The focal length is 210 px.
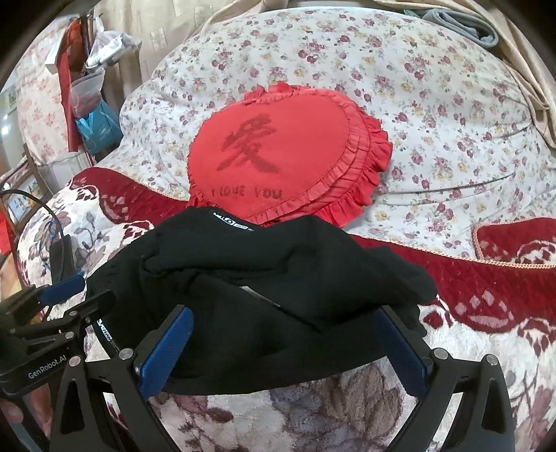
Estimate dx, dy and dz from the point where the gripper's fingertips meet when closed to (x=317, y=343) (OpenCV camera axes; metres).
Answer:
(0.026, 0.035, 0.015)

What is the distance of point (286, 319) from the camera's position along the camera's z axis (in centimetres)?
19.8

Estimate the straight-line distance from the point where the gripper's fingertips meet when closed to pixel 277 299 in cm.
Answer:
8.2

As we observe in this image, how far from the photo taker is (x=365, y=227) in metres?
0.394

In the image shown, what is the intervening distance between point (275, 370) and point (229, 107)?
1.614 ft

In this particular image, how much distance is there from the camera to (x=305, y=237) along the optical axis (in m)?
0.231

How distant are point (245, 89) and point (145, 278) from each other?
0.496m

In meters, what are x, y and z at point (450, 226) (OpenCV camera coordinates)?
(0.370, -0.043, 0.353)

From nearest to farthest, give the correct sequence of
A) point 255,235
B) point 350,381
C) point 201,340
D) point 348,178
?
point 350,381 < point 201,340 < point 255,235 < point 348,178

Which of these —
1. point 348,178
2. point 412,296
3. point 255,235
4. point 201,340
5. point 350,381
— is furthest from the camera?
point 348,178

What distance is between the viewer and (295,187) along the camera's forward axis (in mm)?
325

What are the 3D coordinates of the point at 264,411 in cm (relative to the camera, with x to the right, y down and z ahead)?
(-1.5, 15.5, 15.6)

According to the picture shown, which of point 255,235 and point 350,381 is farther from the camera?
point 255,235

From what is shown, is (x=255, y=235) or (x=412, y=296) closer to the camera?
(x=412, y=296)

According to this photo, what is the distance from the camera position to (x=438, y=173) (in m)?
0.340

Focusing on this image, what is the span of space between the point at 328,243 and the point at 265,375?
13.1cm

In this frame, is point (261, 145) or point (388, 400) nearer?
point (388, 400)

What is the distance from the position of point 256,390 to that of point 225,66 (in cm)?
67.0

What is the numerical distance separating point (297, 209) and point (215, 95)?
0.445m

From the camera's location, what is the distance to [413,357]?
64mm

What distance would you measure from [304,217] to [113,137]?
1105mm

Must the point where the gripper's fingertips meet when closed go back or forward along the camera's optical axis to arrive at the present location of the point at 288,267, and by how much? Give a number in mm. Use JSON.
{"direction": "forward", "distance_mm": 98}

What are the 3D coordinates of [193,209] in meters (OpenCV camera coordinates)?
(-0.161, -0.069, 0.373)

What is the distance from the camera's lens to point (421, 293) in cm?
14.9

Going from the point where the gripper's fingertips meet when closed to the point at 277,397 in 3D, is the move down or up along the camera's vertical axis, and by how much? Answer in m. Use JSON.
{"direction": "down", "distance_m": 0.106}

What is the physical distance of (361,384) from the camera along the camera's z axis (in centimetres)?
16.1

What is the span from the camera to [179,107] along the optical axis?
52.7 centimetres
